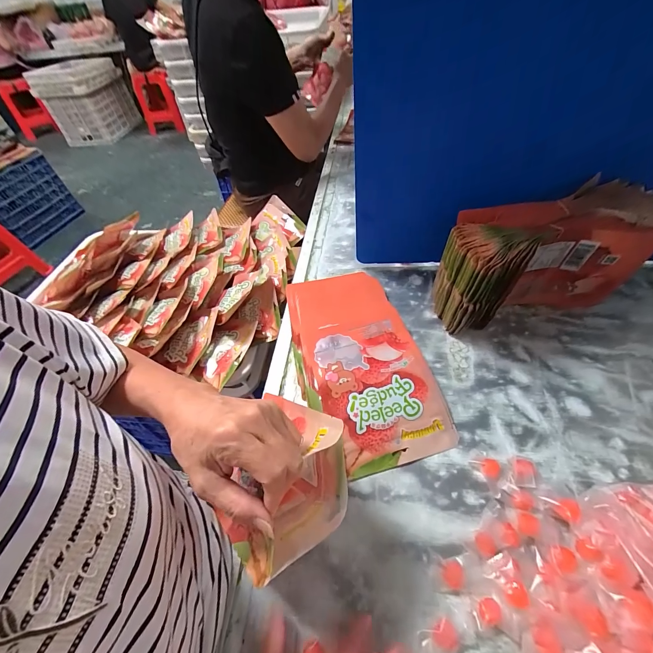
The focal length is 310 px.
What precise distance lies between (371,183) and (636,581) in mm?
479

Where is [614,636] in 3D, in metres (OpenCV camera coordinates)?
(0.246, 0.264, 0.268)

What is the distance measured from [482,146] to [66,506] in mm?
460

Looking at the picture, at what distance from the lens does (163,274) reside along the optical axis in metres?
0.754

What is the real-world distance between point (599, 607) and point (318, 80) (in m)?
1.288

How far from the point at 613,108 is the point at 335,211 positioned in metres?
0.549

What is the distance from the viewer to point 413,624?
29.6 centimetres

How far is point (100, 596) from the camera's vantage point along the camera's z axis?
176 mm

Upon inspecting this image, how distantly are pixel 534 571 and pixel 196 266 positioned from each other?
2.548ft

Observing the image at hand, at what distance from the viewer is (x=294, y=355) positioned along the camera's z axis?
0.518m

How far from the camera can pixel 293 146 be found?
87.5 cm

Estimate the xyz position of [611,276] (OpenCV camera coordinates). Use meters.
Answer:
(0.420, -0.074, 0.463)

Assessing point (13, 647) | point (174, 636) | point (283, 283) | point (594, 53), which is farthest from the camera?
point (283, 283)

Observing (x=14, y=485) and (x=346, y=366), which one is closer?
(x=14, y=485)

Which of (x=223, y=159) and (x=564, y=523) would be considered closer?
(x=564, y=523)

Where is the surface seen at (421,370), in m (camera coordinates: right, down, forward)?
(0.135, 0.062, 0.447)

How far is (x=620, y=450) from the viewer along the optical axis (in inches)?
15.11

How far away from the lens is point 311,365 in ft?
1.516

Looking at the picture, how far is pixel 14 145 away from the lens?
1846 mm

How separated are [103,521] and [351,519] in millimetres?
261

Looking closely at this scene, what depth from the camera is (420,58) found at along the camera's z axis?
0.164 metres

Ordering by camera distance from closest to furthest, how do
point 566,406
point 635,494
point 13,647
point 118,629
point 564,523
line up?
point 13,647 < point 118,629 < point 635,494 < point 564,523 < point 566,406

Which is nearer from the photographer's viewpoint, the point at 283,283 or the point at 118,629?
the point at 118,629
